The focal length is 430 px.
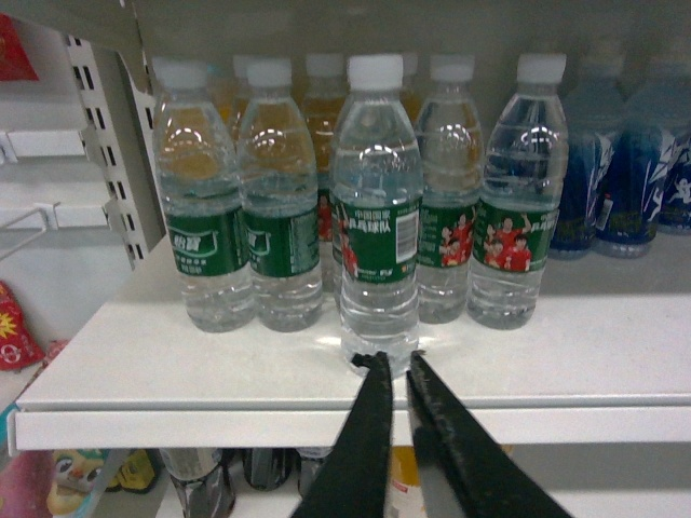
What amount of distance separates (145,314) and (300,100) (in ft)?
0.819

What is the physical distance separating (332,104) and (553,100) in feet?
0.568

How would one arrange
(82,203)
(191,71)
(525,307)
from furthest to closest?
(82,203) > (525,307) > (191,71)

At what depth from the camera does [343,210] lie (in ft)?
0.905

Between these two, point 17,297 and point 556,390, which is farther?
point 17,297

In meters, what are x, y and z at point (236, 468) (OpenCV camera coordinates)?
(-0.160, 0.275, 0.588)

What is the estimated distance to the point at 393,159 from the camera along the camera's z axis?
0.259 meters

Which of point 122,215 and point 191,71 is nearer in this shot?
point 191,71

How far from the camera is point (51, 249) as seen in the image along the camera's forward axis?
63.2cm

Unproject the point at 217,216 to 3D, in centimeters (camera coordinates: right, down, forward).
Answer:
(-10.6, -4.1, 33.7)

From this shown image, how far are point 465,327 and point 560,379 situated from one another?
0.293ft

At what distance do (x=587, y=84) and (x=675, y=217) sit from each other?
235mm

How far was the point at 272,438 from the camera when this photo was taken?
12.51 inches

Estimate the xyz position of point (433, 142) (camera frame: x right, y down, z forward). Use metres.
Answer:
(0.059, -0.094, 0.321)

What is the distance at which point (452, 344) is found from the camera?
37.2 cm

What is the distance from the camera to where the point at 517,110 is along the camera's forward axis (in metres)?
0.316

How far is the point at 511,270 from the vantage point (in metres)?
0.354

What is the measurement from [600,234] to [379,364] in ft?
1.637

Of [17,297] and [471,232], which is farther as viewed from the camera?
[17,297]

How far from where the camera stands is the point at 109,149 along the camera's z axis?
0.572m

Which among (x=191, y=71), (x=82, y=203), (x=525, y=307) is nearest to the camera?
(x=191, y=71)

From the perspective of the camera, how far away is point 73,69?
1.712ft
